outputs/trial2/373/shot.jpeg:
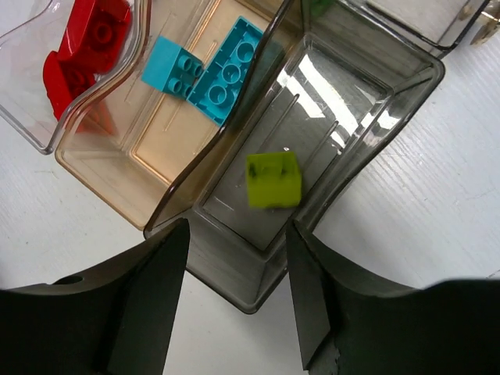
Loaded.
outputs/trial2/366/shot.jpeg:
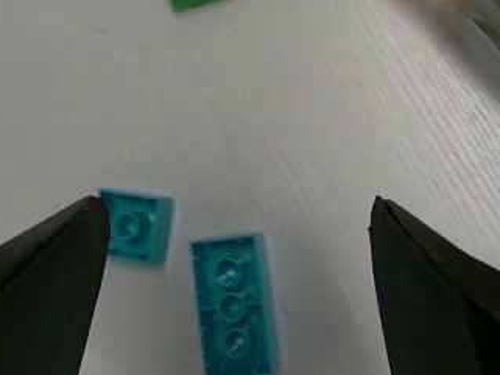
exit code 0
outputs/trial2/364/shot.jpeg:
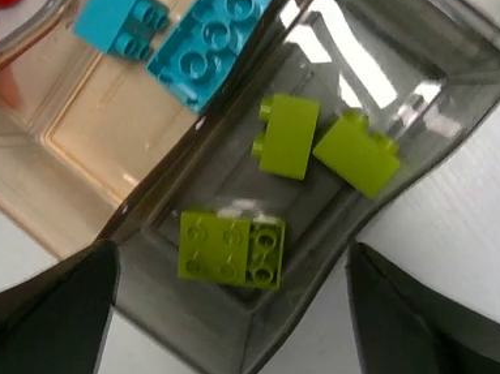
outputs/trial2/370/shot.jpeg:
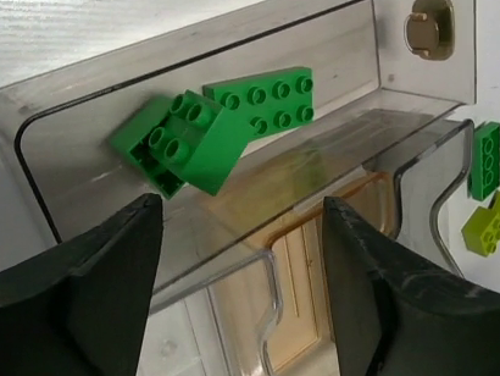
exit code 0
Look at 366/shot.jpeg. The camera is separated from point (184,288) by 30.6 cm.
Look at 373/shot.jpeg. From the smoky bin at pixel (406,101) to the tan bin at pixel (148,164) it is 18.9 cm.
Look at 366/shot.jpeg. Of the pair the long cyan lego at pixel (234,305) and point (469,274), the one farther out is the long cyan lego at pixel (234,305).
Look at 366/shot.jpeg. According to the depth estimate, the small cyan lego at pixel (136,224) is 29.1 cm from the camera.
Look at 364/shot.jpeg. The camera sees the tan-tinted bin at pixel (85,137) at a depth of 26.3 cm.
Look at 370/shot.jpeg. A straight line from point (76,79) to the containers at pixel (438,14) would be 19.5 cm long.
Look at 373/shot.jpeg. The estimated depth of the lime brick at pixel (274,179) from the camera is 19.8 cm.
